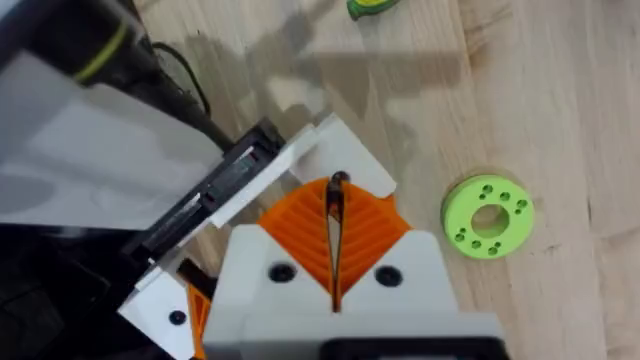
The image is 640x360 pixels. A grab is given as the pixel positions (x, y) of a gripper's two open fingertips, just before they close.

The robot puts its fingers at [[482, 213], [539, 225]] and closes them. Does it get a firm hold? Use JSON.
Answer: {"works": true}

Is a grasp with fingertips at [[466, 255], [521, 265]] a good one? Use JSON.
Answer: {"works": false, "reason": "finger_hits_object"}

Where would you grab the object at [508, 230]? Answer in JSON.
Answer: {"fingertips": [[481, 212], [483, 264]]}

